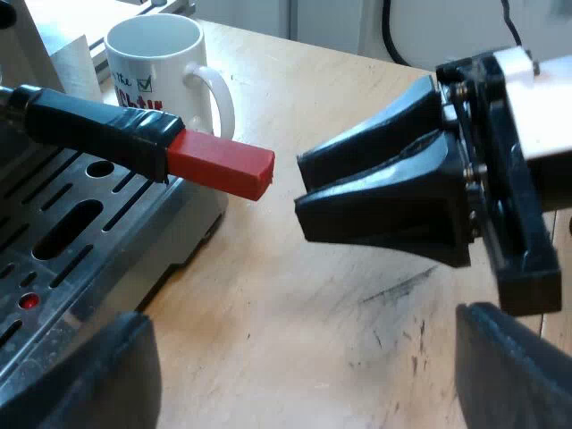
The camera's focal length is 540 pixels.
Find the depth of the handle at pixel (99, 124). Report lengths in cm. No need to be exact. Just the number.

25

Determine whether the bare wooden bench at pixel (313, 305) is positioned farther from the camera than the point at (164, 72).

No.

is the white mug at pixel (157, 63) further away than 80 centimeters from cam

No.

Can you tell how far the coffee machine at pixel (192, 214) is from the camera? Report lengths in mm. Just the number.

380

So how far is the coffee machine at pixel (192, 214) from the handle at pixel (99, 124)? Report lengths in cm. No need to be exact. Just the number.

14

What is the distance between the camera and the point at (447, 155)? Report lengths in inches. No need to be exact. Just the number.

8

